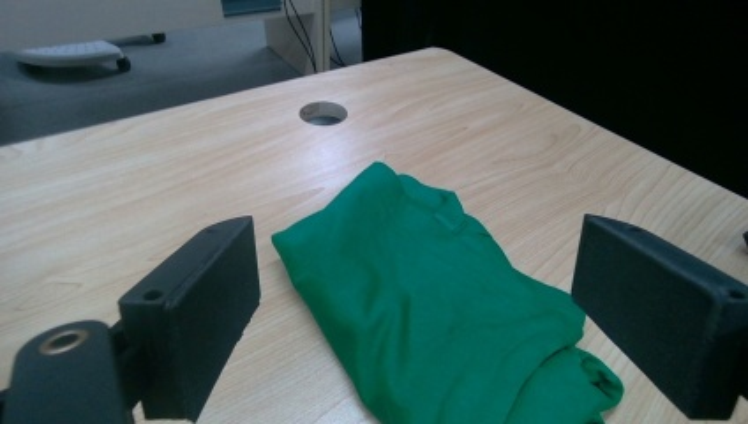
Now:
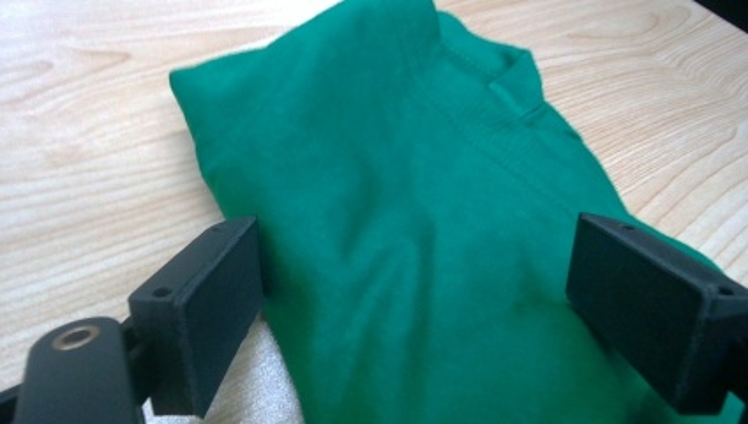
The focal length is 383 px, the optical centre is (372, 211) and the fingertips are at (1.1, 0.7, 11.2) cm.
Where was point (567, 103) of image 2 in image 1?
[491, 210]
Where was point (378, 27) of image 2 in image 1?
[370, 195]
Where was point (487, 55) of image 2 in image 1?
[432, 197]
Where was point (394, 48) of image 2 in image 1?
[380, 204]
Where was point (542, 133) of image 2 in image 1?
[464, 237]
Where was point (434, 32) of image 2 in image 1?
[400, 190]
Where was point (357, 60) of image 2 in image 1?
[361, 216]
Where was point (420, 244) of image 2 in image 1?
[402, 306]
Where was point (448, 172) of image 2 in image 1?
[414, 267]
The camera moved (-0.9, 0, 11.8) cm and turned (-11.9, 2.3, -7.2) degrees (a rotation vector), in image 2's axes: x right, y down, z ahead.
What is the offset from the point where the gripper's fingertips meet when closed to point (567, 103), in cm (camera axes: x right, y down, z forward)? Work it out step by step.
In image 1: (491, 210)
Lens distortion: small
Corrected for the turn = (491, 210) rotated by (11.9, -2.3, 7.2) degrees = (481, 144)
Shift in x = 481 - 567 = -86 px
Pixels from centre = 481 - 372 = 109 px
Depth = (focal length · move right - pixels from centre · move ahead) / shift = (383 · (-0.9) - 109 · 11.8) / (-86) = (-344.7 - 1286.2) / (-86) = -1630.9 / (-86) = 19.0 cm
Right of the camera = (x - centre x) · depth / focal length = (567 - 372) · 19.0 / 383 = 9.7 cm
Down from the camera = (y - centre y) · depth / focal length = (103 - 211) · 19.0 / 383 = -5.4 cm
From the fingertips = (right, down, depth) - fingertips = (9.7, -5.4, 19.0) - (1.1, 0.7, 11.2) = (8.6, -6.1, 7.8) cm
Between the fingers? no
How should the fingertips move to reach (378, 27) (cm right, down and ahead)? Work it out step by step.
In image 1: (370, 195)
Lens distortion: small
Corrected for the turn = (370, 195) rotated by (11.9, -2.3, 7.2) degrees = (362, 112)
Shift in y = 112 - 27 = 85 px
Pixels from centre = 112 - 211 = -99 px
Depth = (focal length · move down - pixels from centre · move ahead) / shift = (383 · 0 - (-99) · 11.8) / 85 = (0 - (-1168.2)) / 85 = 1168.2 / 85 = 13.7 cm
Right of the camera = (x - centre x) · depth / focal length = (378 - 372) · 13.7 / 383 = 0.2 cm
Down from the camera = (y - centre y) · depth / focal length = (27 - 211) · 13.7 / 383 = -6.6 cm
From the fingertips = (right, down, depth) - fingertips = (0.2, -6.6, 13.7) - (1.1, 0.7, 11.2) = (-0.9, -7.3, 2.5) cm
Between the fingers? no
